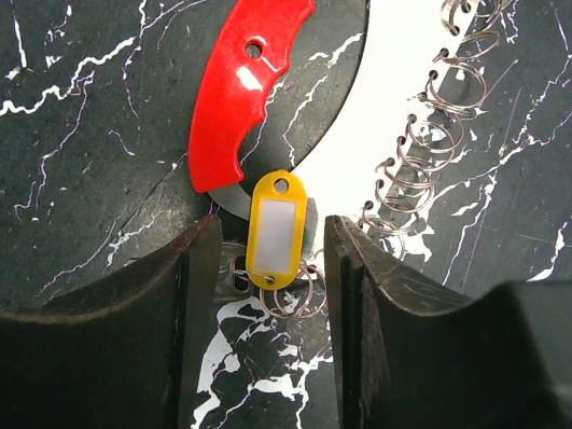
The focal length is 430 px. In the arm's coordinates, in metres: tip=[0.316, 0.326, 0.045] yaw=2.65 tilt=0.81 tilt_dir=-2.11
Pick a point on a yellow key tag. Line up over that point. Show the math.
Yellow key tag: at (278, 203)
Where the gripper would land: (270, 215)
Gap right in the picture ≈ 0.003 m
Gap up in the picture ≈ 0.005 m
Picture right, in the arm's axes = (cos(yaw), sin(yaw)) = (cos(2.65), sin(2.65)) = (-0.882, 0.472)
Picture up, in the arm's axes = (-sin(yaw), cos(yaw)) = (-0.472, -0.882)
Move = gap right * picture right + gap up * picture up = 0.003 * (-0.882, 0.472) + 0.005 * (-0.472, -0.882) = (-0.005, -0.003) m
Goal = tip + move = (0.316, 0.326) + (-0.005, -0.003) = (0.311, 0.323) m
Distance to move = sqrt((-0.005)^2 + (-0.003)^2) = 0.006 m
Lined up already (within 0.02 m)? 0.006 < 0.02, so yes
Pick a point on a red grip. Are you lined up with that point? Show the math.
Red grip: at (268, 14)
Where the gripper would land: (270, 215)
Gap right in the picture ≈ 0.000 m
Gap up in the picture ≈ 0.077 m
Picture right, in the arm's axes = (cos(yaw), sin(yaw)) = (cos(2.65), sin(2.65)) = (-0.882, 0.472)
Picture up, in the arm's axes = (-sin(yaw), cos(yaw)) = (-0.472, -0.882)
Move = gap right * picture right + gap up * picture up = 0.000 * (-0.882, 0.472) + 0.077 * (-0.472, -0.882) = (-0.036, -0.068) m
Goal = tip + move = (0.316, 0.326) + (-0.036, -0.068) = (0.280, 0.258) m
Distance to move = sqrt((-0.036)^2 + (-0.068)^2) = 0.077 m
Lined up (within 0.02 m)? 0.077 >= 0.02, so no
